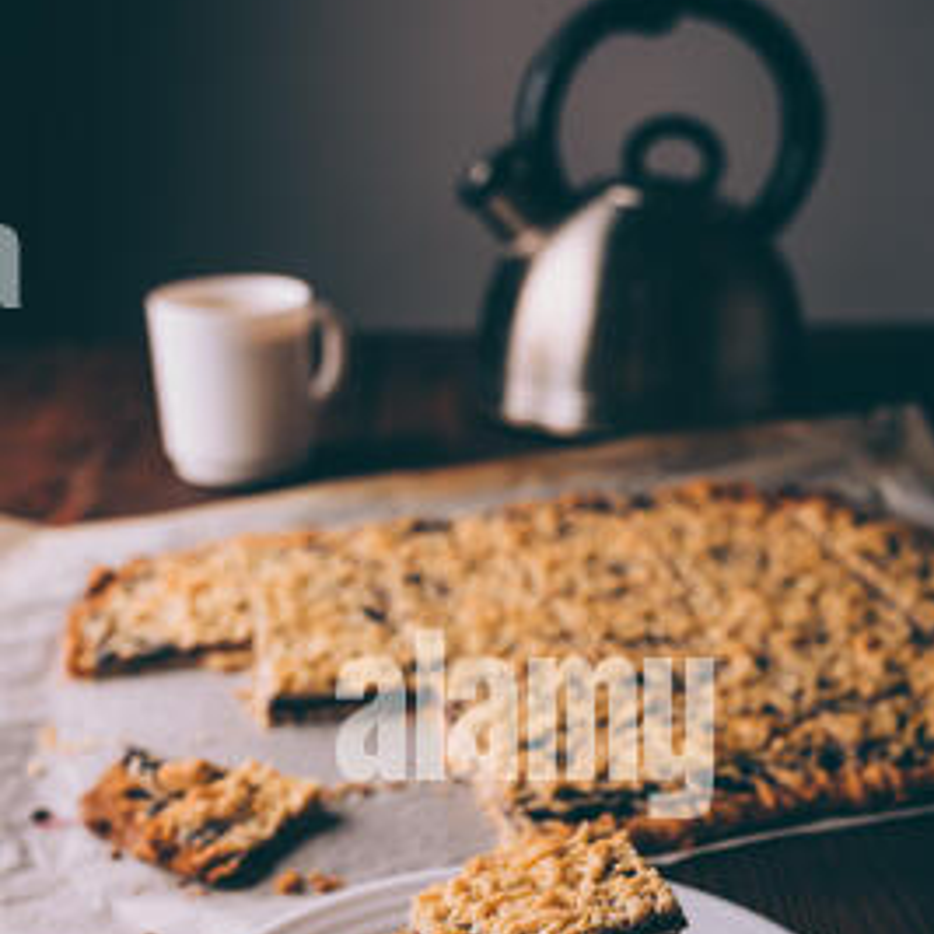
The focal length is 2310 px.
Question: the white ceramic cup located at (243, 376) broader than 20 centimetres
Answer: no

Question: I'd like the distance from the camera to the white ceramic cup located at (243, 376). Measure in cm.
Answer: 106.9

